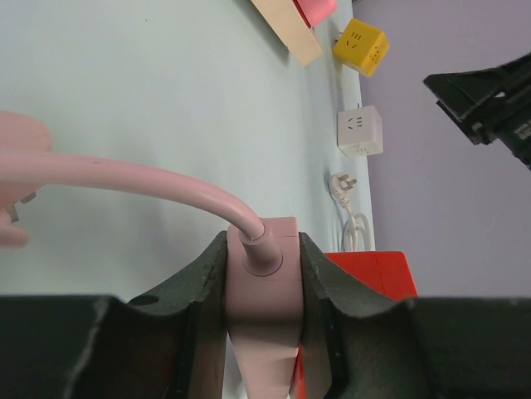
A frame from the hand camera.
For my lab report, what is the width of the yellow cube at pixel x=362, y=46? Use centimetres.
7.8 cm
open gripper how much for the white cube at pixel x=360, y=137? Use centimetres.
7.2 cm
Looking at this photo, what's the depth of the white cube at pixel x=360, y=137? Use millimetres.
496 mm
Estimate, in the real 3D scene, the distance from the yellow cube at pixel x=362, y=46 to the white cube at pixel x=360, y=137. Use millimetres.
146 mm
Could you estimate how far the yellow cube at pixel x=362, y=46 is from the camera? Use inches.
19.9 in
